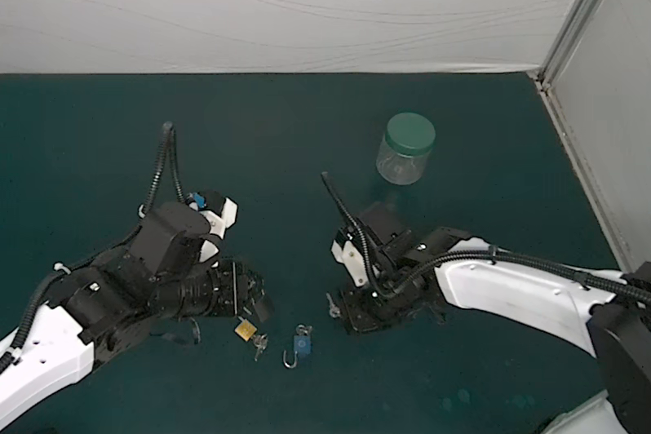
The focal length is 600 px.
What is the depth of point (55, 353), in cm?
50.6
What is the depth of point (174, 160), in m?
0.700
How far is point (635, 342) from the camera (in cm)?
45.5
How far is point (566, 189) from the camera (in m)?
1.093
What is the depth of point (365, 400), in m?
0.839
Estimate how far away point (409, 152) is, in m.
1.023
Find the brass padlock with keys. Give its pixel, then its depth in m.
(244, 329), 0.890 m
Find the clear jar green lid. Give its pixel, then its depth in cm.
(409, 136), 101.1 cm
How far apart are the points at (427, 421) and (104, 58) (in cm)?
86.8
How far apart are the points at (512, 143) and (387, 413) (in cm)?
57.8
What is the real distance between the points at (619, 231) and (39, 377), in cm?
102.2
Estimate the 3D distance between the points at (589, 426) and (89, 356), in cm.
46.9
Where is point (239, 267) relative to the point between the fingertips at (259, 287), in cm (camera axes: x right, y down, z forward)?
-2.4, -4.6, -9.2
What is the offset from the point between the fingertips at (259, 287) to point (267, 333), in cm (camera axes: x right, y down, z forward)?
1.5, 10.0, 12.1
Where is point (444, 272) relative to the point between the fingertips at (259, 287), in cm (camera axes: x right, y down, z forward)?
19.1, -5.2, -14.1
